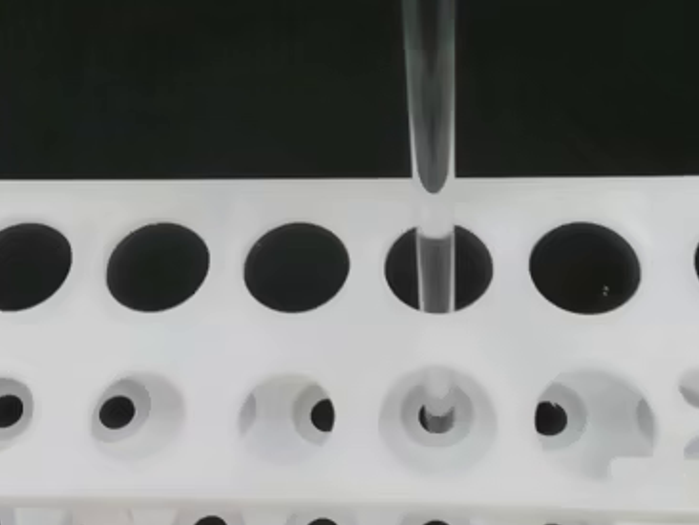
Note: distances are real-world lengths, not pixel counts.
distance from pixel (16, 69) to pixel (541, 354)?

Roughly 8.8 inches.

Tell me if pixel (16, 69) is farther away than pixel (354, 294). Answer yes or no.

Yes

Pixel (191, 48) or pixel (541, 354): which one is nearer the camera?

Pixel (541, 354), it seems.

